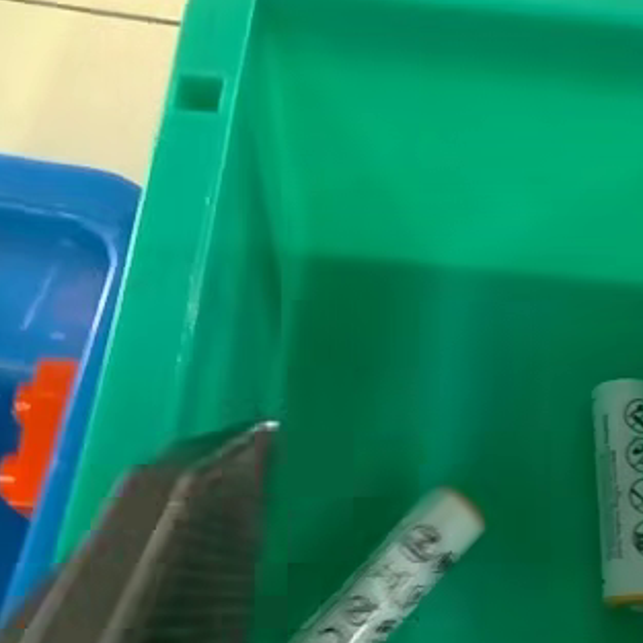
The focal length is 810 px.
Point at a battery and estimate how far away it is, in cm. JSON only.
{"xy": [339, 639], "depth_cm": 17.0}
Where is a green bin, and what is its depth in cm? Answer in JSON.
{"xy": [434, 300], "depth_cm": 21.2}
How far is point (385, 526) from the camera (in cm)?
19.1
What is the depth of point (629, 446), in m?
0.192
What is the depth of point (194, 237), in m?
0.118
